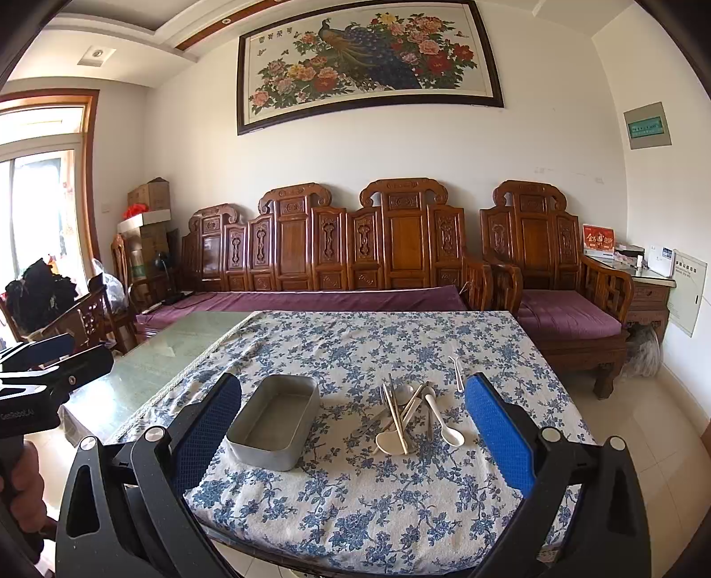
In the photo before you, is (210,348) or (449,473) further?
(210,348)

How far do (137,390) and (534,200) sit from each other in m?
2.055

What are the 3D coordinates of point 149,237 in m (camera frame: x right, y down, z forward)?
(-1.626, -0.430, 1.694)

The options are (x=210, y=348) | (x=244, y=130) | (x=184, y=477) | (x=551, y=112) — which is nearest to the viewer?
(x=184, y=477)

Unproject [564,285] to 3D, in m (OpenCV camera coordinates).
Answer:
(1.289, -0.035, 1.335)

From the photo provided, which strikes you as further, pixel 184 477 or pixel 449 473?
pixel 449 473

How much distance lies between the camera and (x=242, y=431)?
0.426 meters

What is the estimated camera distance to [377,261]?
1612 millimetres

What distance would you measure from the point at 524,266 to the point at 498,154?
701 mm

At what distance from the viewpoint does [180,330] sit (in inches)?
36.98

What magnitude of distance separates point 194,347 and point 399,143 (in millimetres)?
1523

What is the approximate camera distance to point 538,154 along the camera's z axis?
1.298m

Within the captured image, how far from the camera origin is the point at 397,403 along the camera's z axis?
0.509 metres

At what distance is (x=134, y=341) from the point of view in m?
1.507

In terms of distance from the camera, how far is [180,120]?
1.705 meters

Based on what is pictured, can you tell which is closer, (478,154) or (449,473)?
(449,473)

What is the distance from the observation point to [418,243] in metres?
1.553

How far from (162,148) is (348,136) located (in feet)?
5.796

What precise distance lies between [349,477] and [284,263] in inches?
60.57

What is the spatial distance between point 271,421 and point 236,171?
184.9cm

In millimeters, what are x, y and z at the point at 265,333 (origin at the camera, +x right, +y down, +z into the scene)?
(-304, 150, 886)

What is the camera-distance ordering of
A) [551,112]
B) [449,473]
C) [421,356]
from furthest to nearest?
[551,112], [421,356], [449,473]

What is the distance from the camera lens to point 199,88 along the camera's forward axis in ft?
5.214
